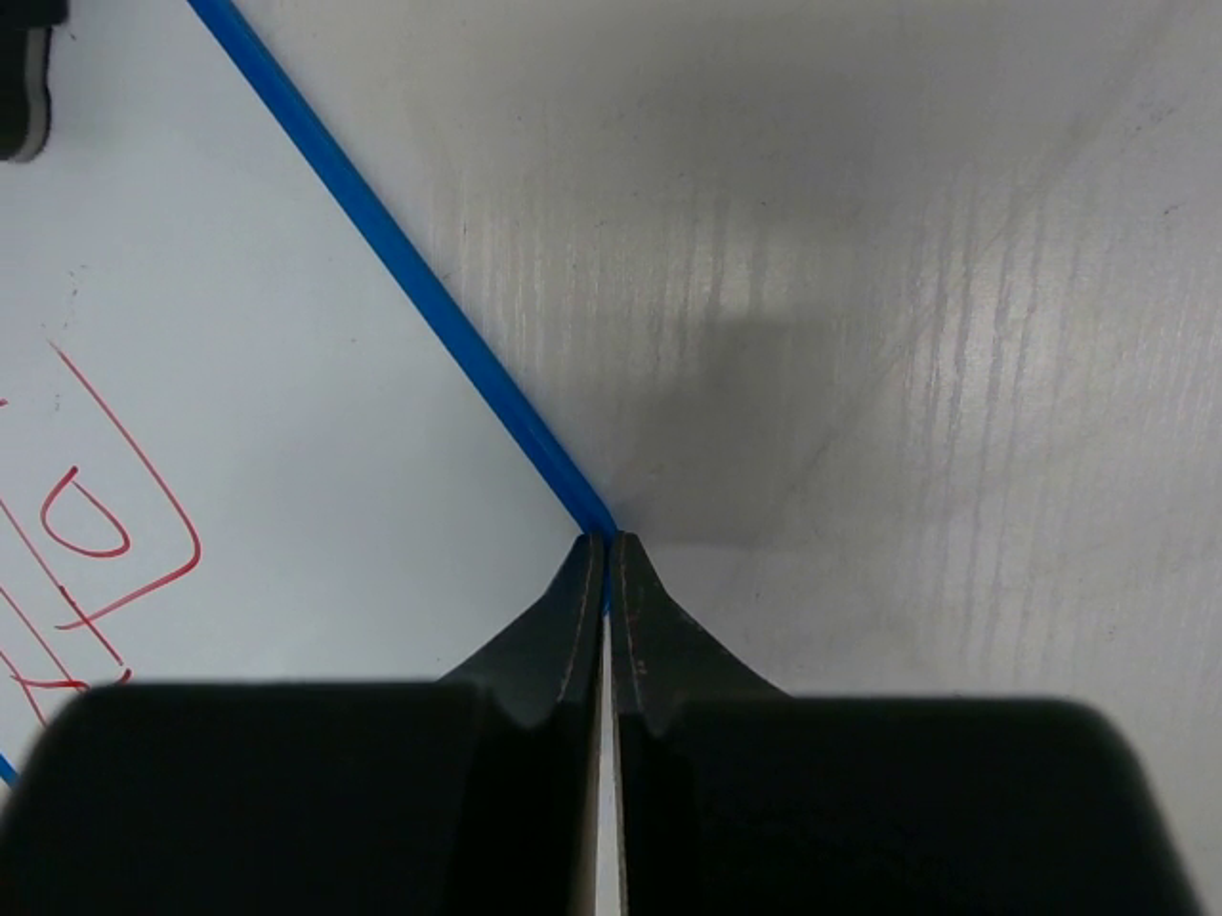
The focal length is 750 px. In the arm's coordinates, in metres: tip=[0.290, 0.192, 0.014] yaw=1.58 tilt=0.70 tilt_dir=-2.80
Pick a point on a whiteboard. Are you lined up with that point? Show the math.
Whiteboard: pixel (260, 481)
Where the gripper would land if lowered vertically: (615, 545)
Gap right in the image ≈ -0.085 m
Gap up in the image ≈ 0.009 m
Image right, in the arm's axes = (cos(yaw), sin(yaw)) = (cos(1.58), sin(1.58)) = (-0.009, 1.000)
Image up, in the arm's axes = (-sin(yaw), cos(yaw)) = (-1.000, -0.009)
Move = gap right × image right + gap up × image up = -0.085 × (-0.009, 1.000) + 0.009 × (-1.000, -0.009) = (-0.008, -0.085) m
Goal = tip + move = (0.290, 0.192) + (-0.008, -0.085) = (0.282, 0.107) m
Length of the move = √((-0.008)² + (-0.085)²) = 0.085 m
Lined up (within 0.02 m)? 0.085 ≥ 0.02, so no
